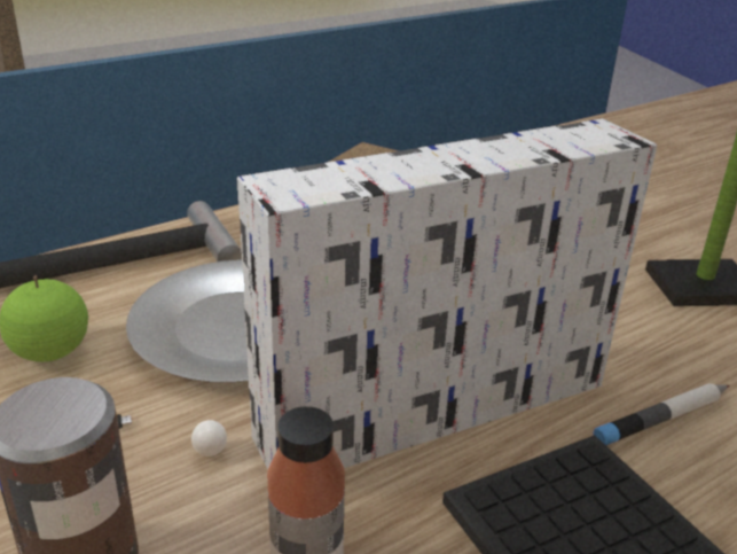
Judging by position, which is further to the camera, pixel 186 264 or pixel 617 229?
pixel 186 264

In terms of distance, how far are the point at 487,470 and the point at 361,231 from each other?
0.211 m

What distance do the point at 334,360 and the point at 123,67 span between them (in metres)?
0.736

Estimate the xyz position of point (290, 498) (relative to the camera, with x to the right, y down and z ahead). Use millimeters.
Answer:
(-42, 119, 414)

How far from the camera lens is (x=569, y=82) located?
160.6 centimetres

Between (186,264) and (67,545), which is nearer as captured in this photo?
(67,545)

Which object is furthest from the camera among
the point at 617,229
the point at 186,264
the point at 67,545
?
the point at 186,264

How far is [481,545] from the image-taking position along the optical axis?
0.485 meters

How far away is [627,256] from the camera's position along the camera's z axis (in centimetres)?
57.2

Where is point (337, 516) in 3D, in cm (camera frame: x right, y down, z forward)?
(-1.7, 13.4, 43.3)

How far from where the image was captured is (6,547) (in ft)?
1.569

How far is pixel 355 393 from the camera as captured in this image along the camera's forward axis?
20.34 inches

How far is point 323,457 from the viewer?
411 millimetres

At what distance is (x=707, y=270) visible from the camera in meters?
0.756

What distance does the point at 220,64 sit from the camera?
1.140m

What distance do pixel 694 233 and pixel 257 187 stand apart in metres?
0.608

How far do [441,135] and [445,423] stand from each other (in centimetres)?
97.5

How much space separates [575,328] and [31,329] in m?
0.422

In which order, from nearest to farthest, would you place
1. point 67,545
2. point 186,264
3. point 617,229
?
1. point 67,545
2. point 617,229
3. point 186,264

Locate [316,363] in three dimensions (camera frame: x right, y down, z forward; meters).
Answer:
(-0.033, 0.054, 0.488)

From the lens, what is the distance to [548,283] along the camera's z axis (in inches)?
21.58

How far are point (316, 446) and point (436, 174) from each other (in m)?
0.180
